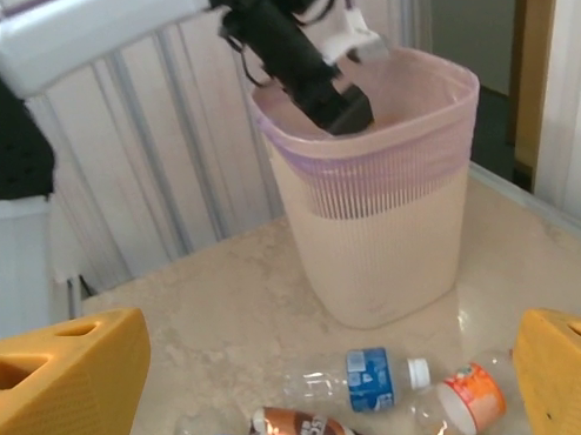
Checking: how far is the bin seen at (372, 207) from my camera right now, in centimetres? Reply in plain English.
The distance between the lens and the bin seen at (372, 207) is 50.3 centimetres.
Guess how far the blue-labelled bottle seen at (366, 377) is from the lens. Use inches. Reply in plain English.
The z-distance from the camera to the blue-labelled bottle seen at (366, 377) is 19.4 inches.
